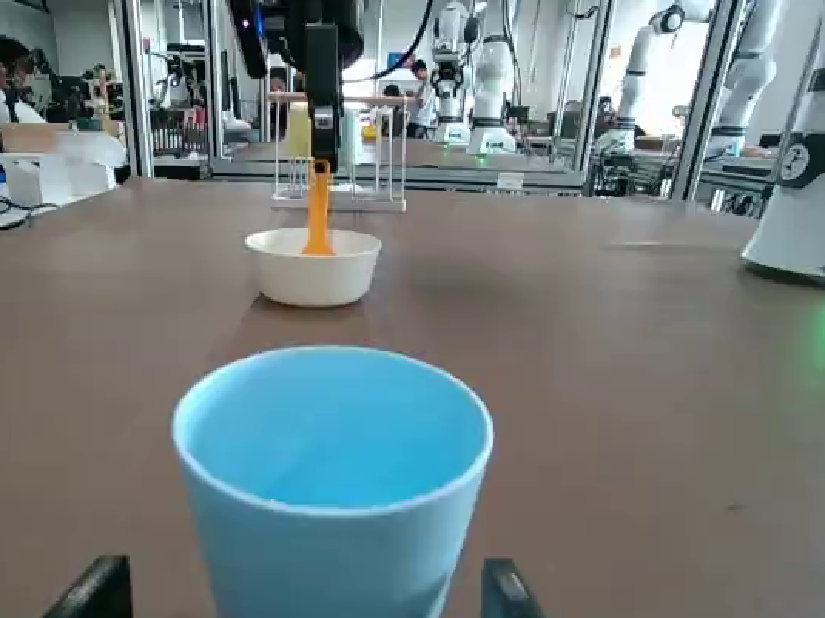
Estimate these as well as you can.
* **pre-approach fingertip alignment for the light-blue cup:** Right: 0.7 centimeters; up: 2.8 centimeters.
